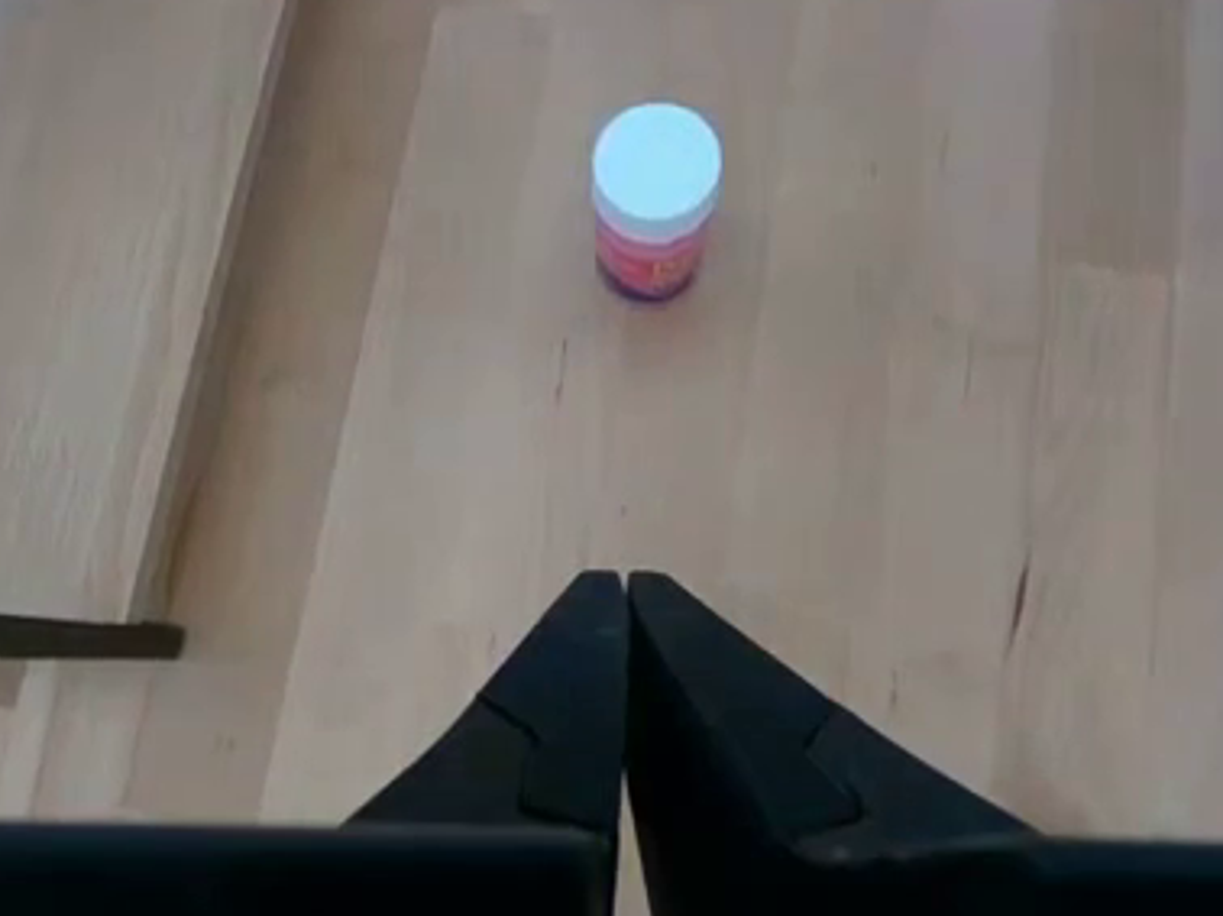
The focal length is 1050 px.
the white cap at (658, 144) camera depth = 31.7 centimetres
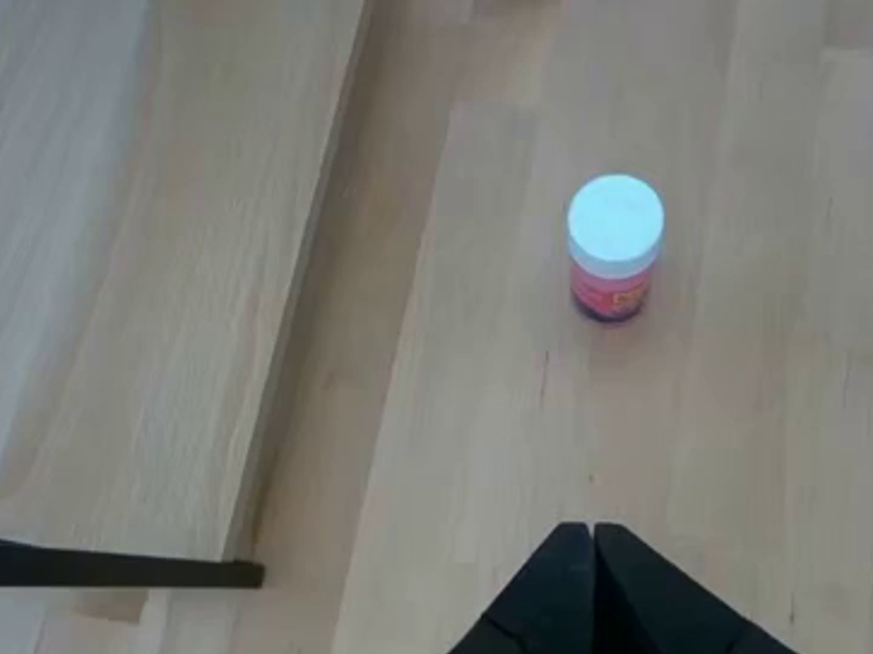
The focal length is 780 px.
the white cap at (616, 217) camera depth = 31.6 centimetres
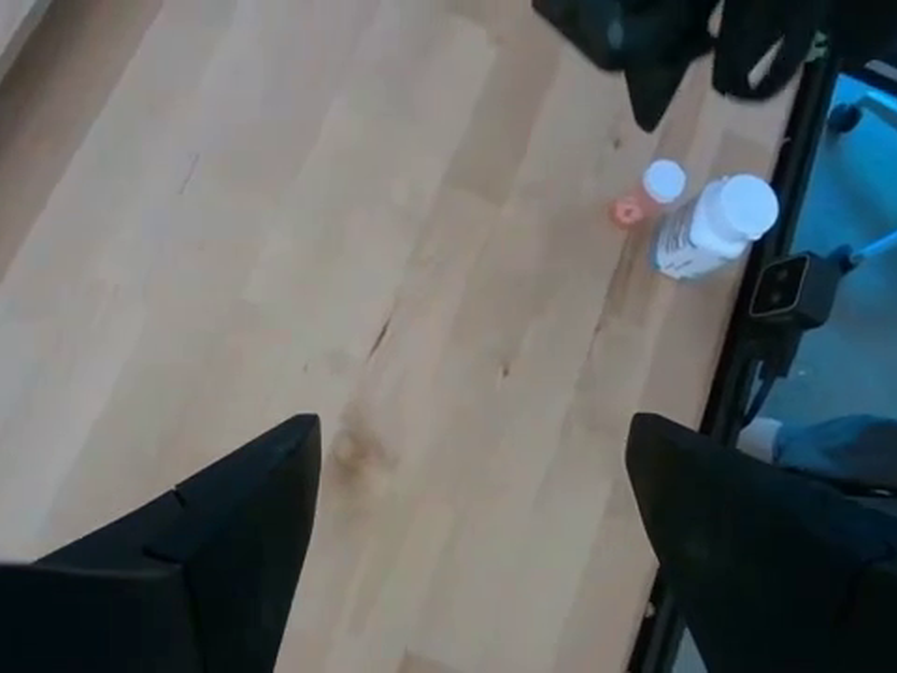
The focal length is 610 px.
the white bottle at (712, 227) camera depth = 38.6 centimetres
